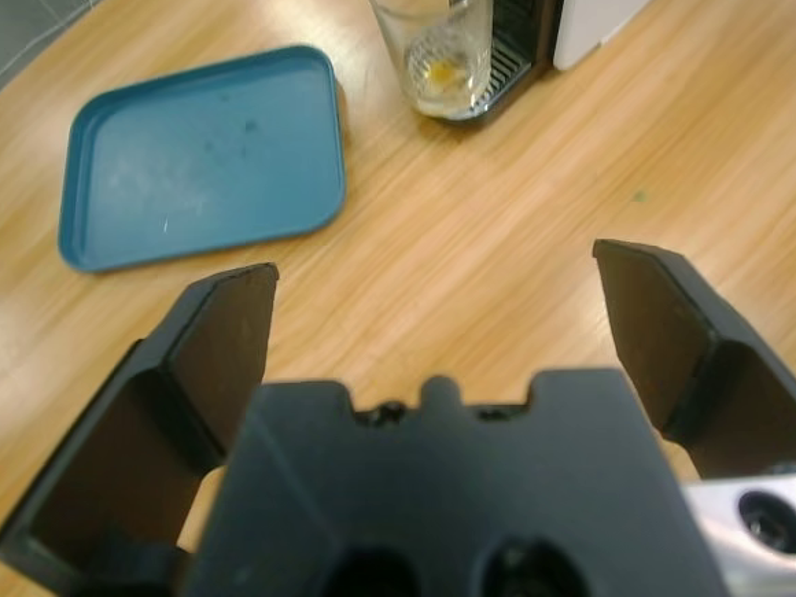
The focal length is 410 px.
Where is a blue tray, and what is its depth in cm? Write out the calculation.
Pixel: (216, 157)
Edges: (65, 183), (339, 132)
Size in pixels = √((339 − 65)² + (183 − 132)²) = 279 px
Actual size ≈ 24.1 cm
Depth = focal length × actual size ÷ size in pixels = 410 × 24.1 ÷ 279 = 35.4 cm
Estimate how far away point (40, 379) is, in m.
0.309
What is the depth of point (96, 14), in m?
0.397
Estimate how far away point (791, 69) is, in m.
0.290
